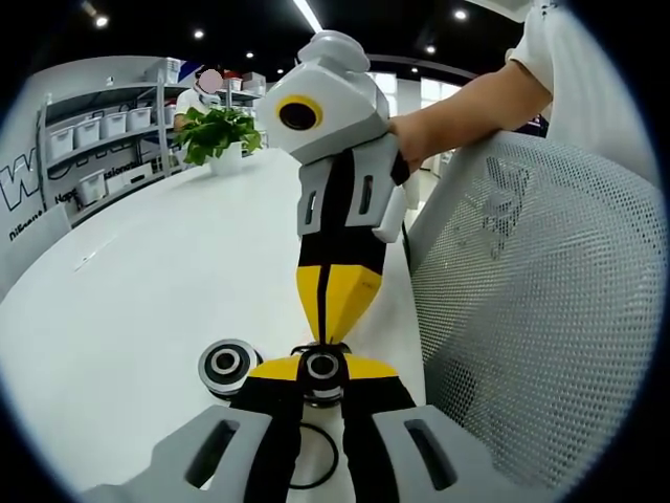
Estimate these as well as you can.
In three-dimensional space, how far apart are pixel <363, 184> and pixel <446, 217>?
Answer:
around 15.7 centimeters
What's the z-distance of pixel <363, 184> from the camera?
Answer:
around 12.9 centimeters
Tell me which of pixel <446, 217> and pixel <188, 294> sits nearer to the lens.
Answer:
pixel <188, 294>
What depth would a depth sensor at the camera report for pixel <400, 155>?
Answer:
around 12.7 centimeters
Estimate how far pixel <188, 294> lies from pixel <400, 155> in the physical scene.
Answer:
around 23.1 centimeters
For this image, is pixel <238, 281> less than 10 centimeters away from the camera? Reply YES or NO.
Answer:
NO
What's the camera-distance offset of pixel <493, 116> beyond pixel <222, 393>?
Answer:
around 6.0 centimeters
How far do you reckon pixel <222, 393> is from pixel <493, 116>?
Answer:
around 35.2 centimeters
